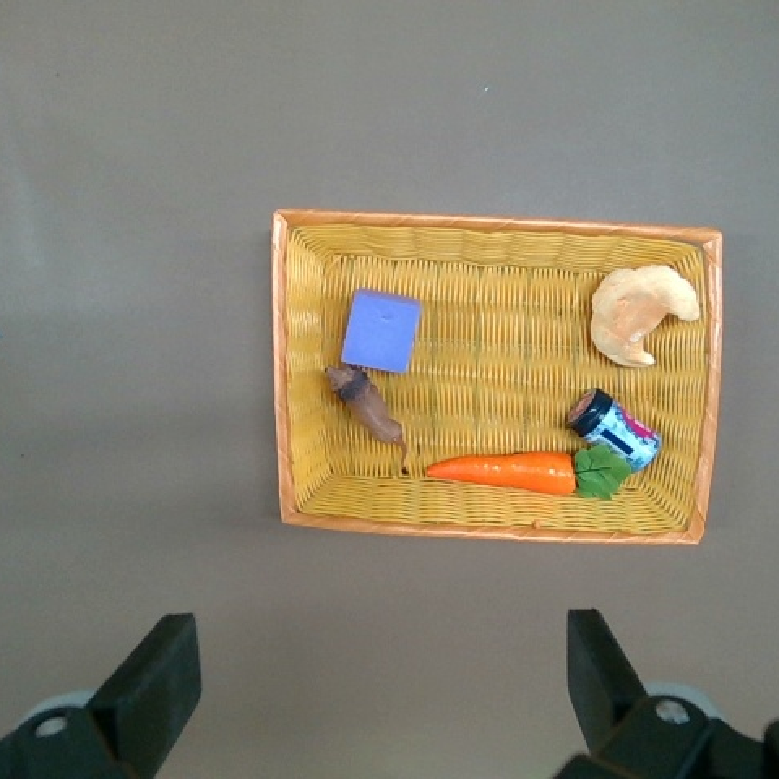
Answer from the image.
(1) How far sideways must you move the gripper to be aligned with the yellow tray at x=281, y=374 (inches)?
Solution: I'd say 4.5 inches left.
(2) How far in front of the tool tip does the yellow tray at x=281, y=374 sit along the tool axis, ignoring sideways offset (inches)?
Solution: Around 15.8 inches to go.
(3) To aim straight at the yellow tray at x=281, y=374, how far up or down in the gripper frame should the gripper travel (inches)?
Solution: Just 1.2 inches up.
